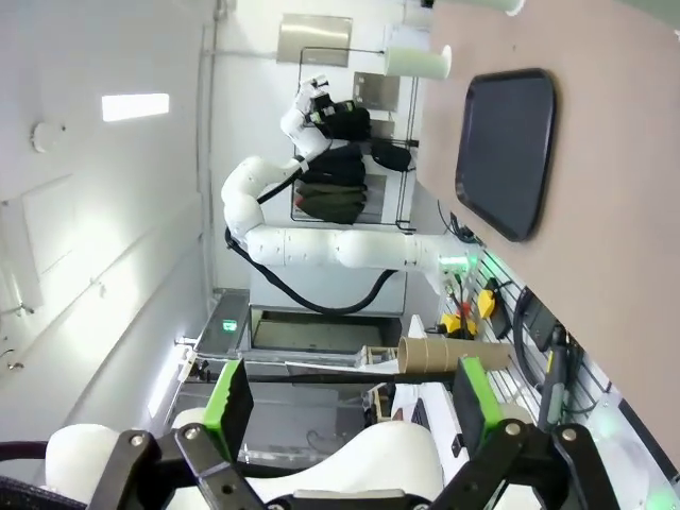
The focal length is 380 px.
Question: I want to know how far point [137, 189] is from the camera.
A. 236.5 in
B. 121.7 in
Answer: B.

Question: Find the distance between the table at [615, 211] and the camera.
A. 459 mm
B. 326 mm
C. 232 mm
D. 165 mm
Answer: B.

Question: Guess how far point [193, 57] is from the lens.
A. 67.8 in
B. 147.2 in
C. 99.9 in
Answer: B.

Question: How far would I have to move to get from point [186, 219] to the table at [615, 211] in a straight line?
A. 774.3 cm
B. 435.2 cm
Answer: B.

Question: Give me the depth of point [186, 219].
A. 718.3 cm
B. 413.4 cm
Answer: B.

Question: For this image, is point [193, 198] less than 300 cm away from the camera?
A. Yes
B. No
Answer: B.

